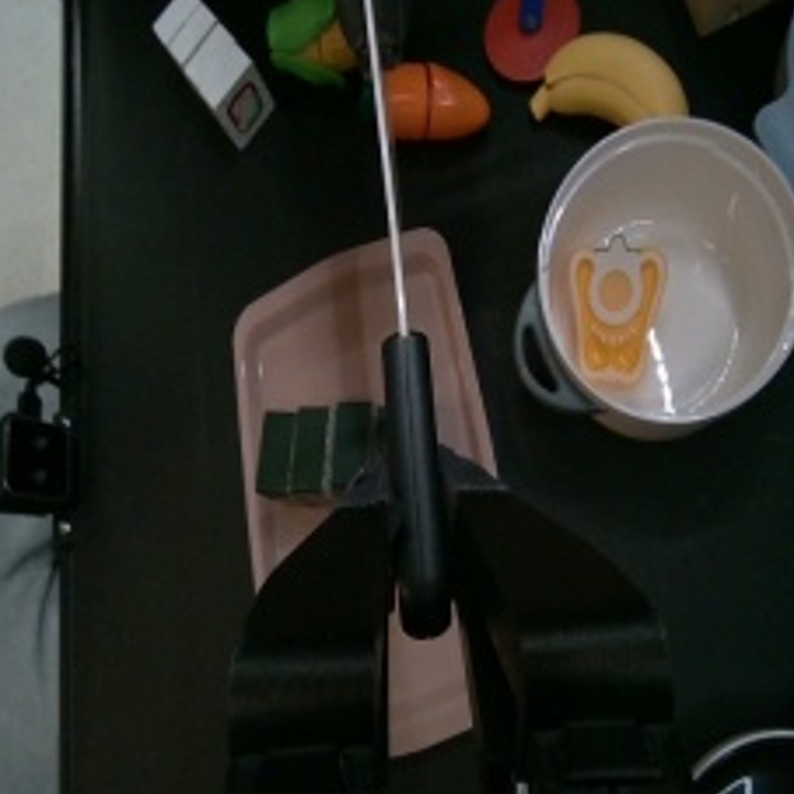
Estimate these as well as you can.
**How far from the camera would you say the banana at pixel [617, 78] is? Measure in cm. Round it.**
31cm, roughly.

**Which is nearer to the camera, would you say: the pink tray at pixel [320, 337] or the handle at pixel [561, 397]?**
The handle is in front.

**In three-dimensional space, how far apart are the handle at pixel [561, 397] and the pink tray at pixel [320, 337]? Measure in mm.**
I get 174mm.

